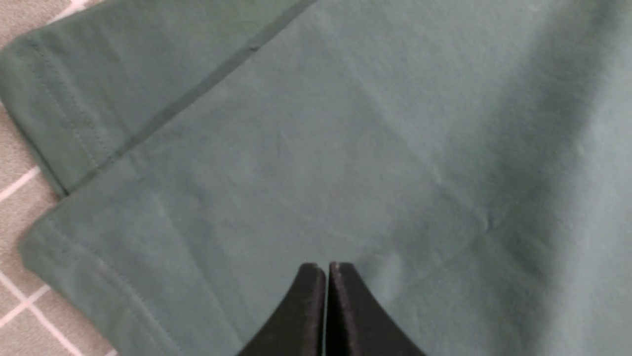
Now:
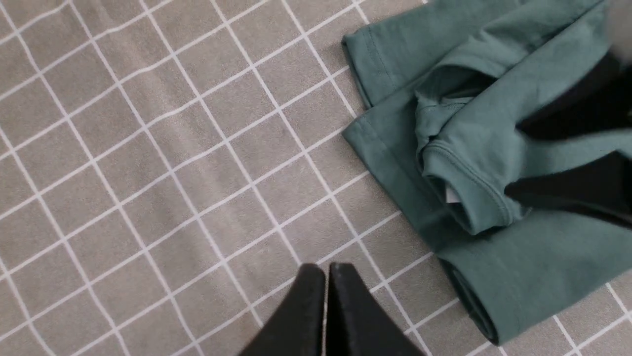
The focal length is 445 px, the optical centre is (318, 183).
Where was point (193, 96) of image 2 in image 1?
out of view
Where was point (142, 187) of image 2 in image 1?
out of view
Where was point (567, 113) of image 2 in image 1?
moved
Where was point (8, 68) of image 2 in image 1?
out of view
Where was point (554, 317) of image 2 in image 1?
out of view
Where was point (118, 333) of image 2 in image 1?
out of view
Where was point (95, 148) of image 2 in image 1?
out of view
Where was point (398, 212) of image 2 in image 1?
hidden
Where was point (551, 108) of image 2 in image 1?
moved
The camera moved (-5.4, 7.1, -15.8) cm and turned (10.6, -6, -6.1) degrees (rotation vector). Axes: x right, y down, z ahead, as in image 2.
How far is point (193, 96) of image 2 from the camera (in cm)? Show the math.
In image 1: out of view, so can't triangulate
Depth by eye ≈ 34.4 cm
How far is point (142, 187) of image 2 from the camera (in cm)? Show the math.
In image 1: out of view, so can't triangulate
Depth by eye ≈ 33.8 cm
